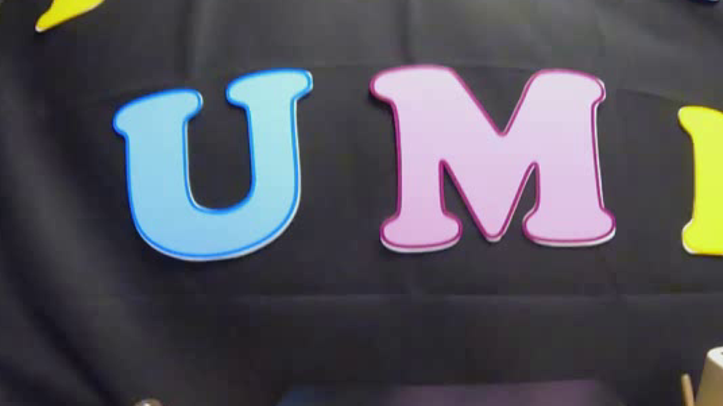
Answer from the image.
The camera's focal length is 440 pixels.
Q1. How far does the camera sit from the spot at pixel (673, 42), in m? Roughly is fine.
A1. 0.56m or so.

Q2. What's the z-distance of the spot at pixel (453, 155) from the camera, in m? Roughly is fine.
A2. Roughly 0.58m from the viewpoint.

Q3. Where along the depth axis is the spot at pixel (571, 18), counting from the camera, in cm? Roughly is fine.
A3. Depth: 58cm.

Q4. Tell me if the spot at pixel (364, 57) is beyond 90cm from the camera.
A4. No.

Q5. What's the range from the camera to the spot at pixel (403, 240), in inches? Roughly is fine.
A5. 23in or so.

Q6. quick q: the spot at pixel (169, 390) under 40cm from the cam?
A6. No.

